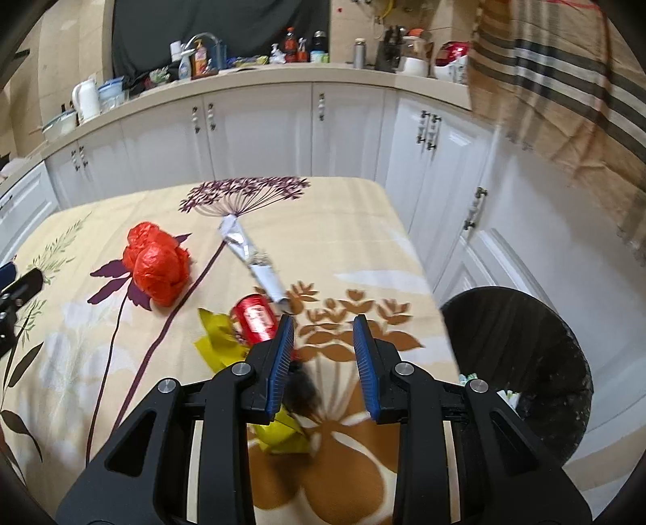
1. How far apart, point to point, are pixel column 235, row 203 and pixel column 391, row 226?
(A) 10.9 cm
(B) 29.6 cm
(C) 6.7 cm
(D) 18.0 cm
(D) 18.0 cm
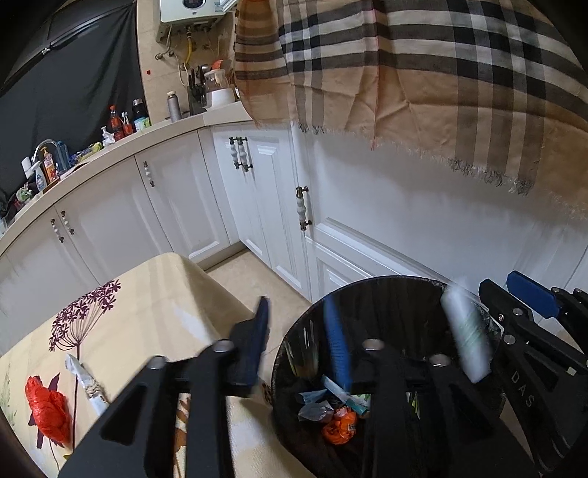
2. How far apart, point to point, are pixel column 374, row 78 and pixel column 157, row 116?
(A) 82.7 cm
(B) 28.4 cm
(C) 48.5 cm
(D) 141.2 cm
(D) 141.2 cm
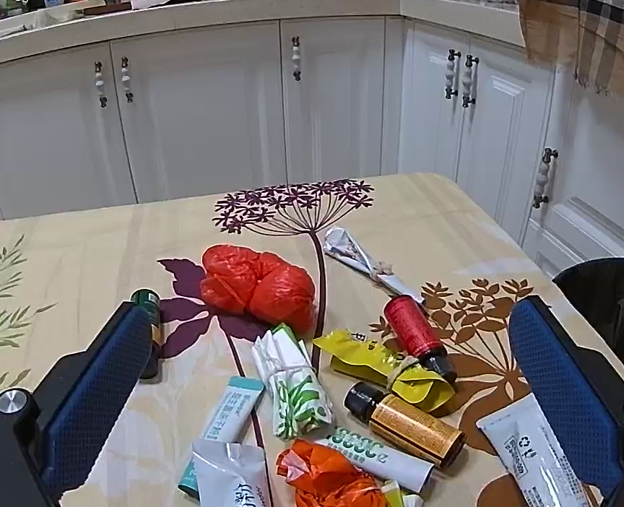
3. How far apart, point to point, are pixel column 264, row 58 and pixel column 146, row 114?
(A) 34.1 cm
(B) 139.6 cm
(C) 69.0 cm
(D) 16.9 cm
(A) 34.1 cm
